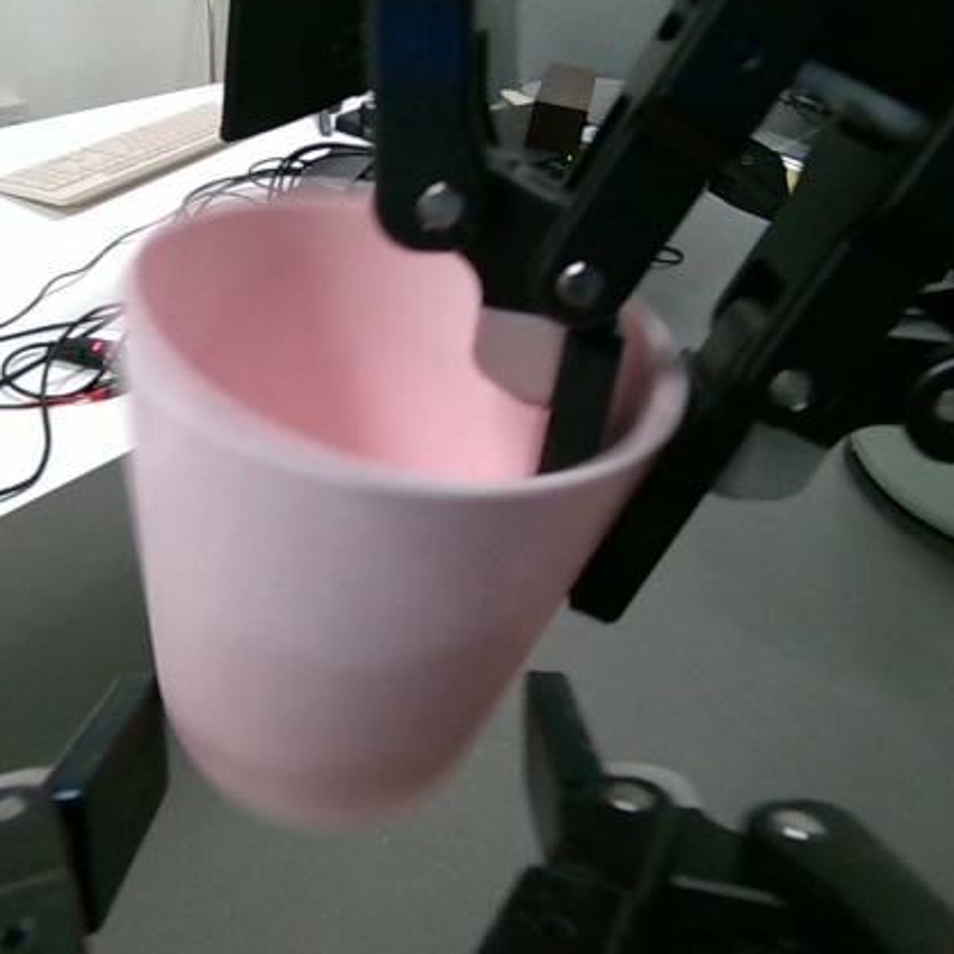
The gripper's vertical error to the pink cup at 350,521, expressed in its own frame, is 58 millimetres up.
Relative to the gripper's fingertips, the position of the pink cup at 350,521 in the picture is higher.
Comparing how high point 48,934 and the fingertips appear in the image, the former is lower.
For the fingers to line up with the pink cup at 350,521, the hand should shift 5 millimetres right.
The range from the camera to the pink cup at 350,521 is 88 millimetres.
